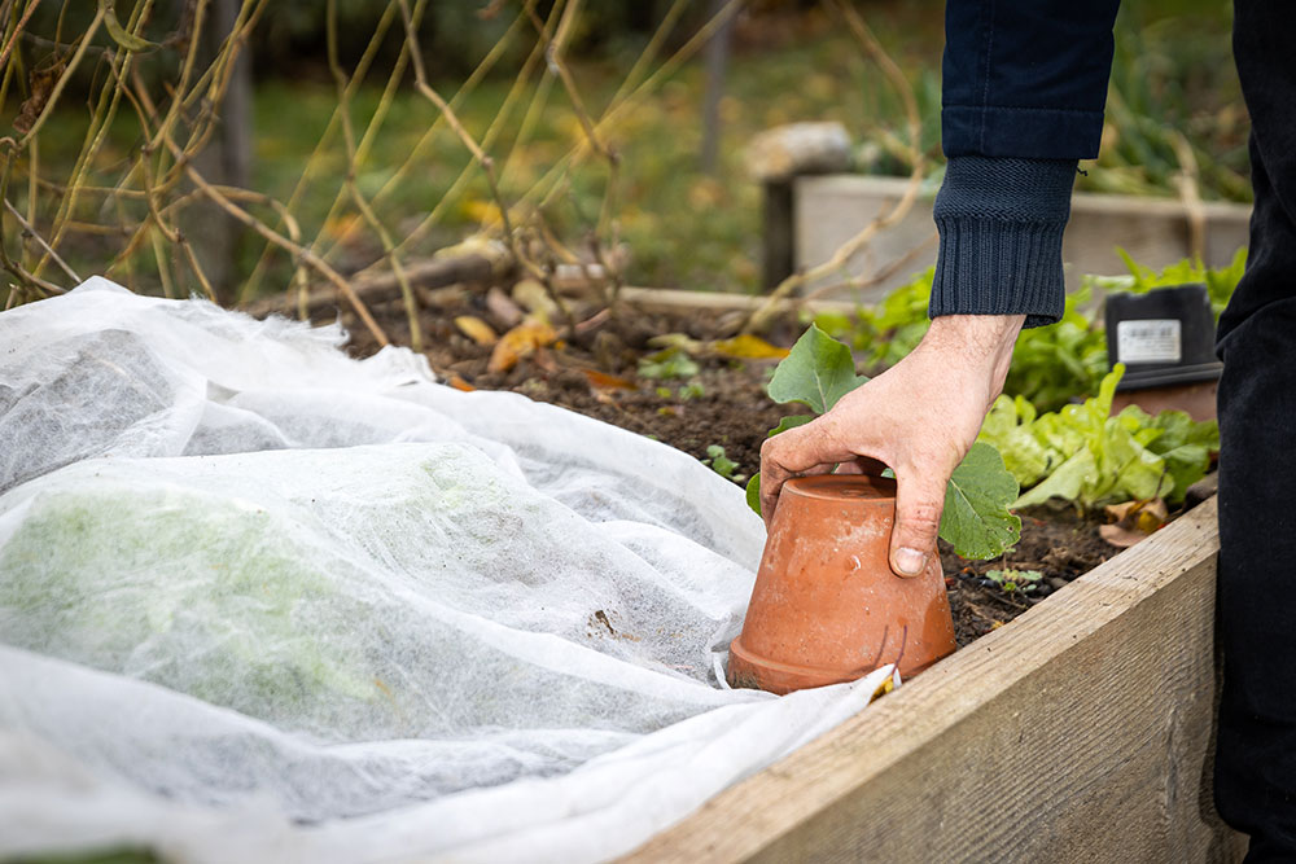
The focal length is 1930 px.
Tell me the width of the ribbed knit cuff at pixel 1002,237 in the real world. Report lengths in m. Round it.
0.08
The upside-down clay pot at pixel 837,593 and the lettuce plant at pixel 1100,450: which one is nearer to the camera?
upside-down clay pot
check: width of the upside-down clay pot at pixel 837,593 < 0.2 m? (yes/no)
yes
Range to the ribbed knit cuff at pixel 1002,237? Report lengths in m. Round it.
0.92
